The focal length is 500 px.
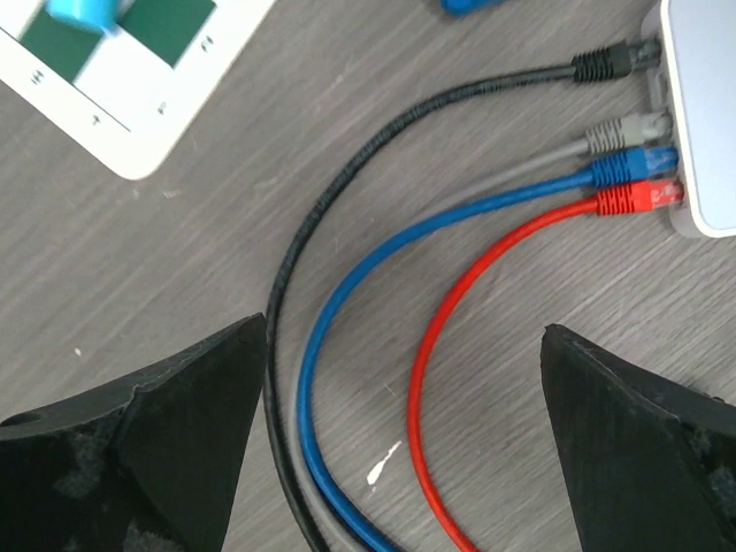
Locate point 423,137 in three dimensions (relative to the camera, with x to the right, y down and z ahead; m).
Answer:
(0.026, -0.064, 0.230)

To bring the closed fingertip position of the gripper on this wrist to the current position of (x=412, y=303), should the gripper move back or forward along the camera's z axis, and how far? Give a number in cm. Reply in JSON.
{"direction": "forward", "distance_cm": 8.5}

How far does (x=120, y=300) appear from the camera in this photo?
0.260 meters

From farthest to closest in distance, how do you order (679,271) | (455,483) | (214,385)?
(455,483) → (679,271) → (214,385)

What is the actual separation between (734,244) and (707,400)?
0.166m

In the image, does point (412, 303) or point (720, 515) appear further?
point (412, 303)

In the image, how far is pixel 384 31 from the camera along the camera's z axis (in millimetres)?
230

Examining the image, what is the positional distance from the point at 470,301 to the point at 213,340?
133mm

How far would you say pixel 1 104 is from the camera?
0.872ft

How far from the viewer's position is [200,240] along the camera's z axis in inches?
9.89

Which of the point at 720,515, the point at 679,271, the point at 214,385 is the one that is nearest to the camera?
the point at 720,515

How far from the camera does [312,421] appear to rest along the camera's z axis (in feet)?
0.804

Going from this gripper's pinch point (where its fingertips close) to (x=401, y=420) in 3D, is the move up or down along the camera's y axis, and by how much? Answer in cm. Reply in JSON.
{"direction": "down", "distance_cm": 5.2}

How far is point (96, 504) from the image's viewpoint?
0.075m

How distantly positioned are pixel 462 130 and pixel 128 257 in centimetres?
17.6

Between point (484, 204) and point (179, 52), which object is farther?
point (179, 52)

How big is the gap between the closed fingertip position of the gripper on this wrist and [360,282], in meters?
0.091

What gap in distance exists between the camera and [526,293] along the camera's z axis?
0.737 feet

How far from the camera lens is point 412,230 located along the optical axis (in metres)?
0.220

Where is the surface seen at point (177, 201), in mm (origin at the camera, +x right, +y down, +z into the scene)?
(-93, -36, 252)

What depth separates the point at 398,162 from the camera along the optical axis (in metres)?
0.232

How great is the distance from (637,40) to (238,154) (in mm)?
191

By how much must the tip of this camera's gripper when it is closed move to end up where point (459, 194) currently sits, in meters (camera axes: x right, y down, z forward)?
(0.032, -0.053, 0.070)

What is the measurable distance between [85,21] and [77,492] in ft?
0.765

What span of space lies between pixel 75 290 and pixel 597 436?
25.7 centimetres

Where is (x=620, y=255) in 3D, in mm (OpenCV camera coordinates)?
(115, -9, 216)

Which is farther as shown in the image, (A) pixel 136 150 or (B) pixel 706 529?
(A) pixel 136 150
